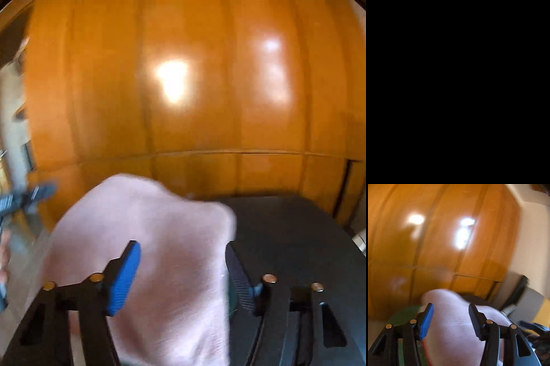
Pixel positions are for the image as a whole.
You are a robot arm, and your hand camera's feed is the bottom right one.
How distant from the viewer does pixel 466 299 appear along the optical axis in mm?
785

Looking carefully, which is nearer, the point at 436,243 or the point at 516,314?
the point at 436,243

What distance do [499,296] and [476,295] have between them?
1.717ft

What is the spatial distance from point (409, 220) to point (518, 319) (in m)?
1.463

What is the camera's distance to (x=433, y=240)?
49.3 centimetres

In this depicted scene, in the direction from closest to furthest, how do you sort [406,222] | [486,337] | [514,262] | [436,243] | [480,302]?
[486,337] < [406,222] < [436,243] < [480,302] < [514,262]

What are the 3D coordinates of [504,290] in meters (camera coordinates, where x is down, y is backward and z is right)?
(0.231, -1.203, 0.733)

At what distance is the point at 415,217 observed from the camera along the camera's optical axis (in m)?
0.372

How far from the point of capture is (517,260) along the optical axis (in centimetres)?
112.3

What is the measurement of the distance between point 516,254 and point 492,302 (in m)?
0.891

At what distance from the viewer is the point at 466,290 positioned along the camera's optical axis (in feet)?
2.755

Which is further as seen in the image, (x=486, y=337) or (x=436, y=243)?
(x=436, y=243)

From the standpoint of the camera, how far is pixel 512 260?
117.2 centimetres

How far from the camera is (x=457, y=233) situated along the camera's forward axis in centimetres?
56.6

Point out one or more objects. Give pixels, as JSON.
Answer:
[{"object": "pale pink knitted garment", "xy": [452, 324]}]

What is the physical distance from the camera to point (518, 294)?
94.6cm

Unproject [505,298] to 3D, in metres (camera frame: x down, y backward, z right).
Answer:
(0.345, -1.164, 0.726)

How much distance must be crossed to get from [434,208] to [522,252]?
132.2cm
